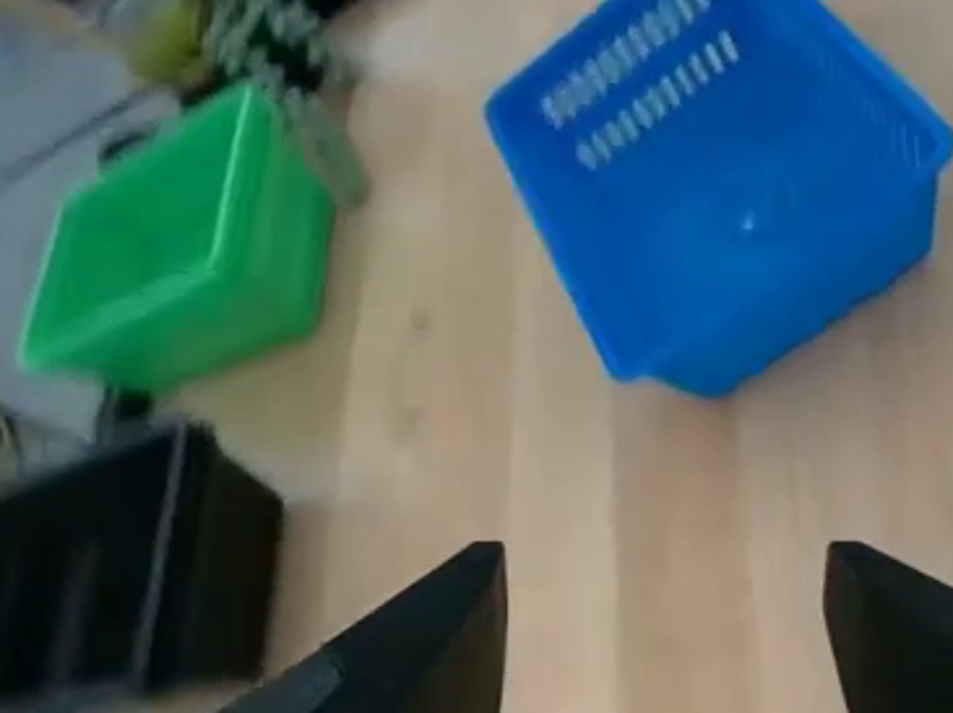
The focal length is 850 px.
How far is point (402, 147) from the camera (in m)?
0.445
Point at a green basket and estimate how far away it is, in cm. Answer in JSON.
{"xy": [183, 279], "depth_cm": 36.7}
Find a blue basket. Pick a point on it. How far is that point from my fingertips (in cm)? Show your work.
Where the fingertips would meet: at (681, 582), depth ~ 11.0 cm
Blue basket: at (727, 152), depth ~ 32.6 cm
Forward = object depth - fingertip depth = 32.6 - 11.0 = 21.6 cm
Right of the fingertips ~ 3.8 cm
Down from the fingertips ~ -12.8 cm
Total distance = sqrt(forward**2 + right**2 + down**2) = sqrt(21.6**2 + 3.8**2 + (-12.8)**2) = 25.4 cm
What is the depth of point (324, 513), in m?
0.373
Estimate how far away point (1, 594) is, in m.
0.388
